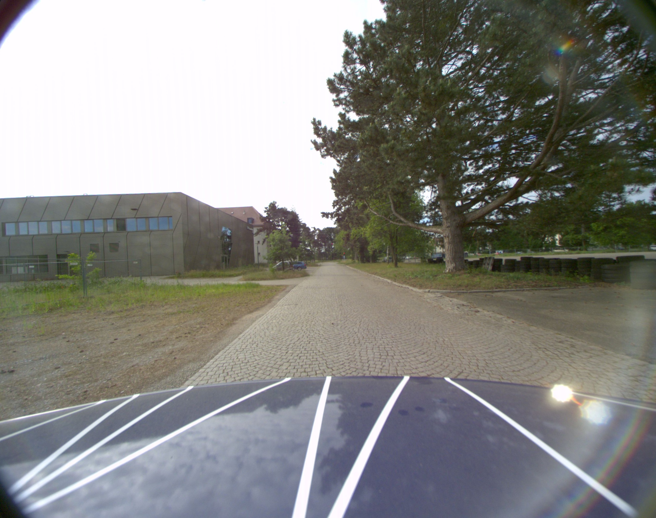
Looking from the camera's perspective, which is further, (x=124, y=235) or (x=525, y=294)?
(x=124, y=235)

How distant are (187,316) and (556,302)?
11713mm

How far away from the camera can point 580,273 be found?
37.9 ft

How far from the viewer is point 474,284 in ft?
33.3

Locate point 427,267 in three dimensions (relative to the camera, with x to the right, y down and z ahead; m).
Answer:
(10.18, 0.58, 23.97)

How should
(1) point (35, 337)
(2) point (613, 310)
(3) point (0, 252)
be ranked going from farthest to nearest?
(3) point (0, 252)
(2) point (613, 310)
(1) point (35, 337)

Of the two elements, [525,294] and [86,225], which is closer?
[525,294]

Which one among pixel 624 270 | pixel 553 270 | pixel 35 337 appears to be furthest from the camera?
pixel 553 270

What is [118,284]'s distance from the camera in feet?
48.1

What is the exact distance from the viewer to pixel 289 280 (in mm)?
19949

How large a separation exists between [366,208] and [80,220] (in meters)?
33.6

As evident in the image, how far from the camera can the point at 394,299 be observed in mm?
9110

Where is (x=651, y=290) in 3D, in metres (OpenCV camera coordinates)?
(10.98, 0.99, 7.84)

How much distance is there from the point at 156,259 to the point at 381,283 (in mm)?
27136

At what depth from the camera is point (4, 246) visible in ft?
89.8

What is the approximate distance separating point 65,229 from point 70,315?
3236 cm

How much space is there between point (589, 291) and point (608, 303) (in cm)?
265

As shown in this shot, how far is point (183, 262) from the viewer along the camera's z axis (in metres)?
27.5

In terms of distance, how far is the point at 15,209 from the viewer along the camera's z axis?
27221 mm

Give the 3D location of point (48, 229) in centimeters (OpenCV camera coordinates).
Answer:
(-3336, -381, 2742)

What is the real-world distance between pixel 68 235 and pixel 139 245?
8.37 meters

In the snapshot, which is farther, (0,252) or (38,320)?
(0,252)

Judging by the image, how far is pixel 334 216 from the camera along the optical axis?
129 ft
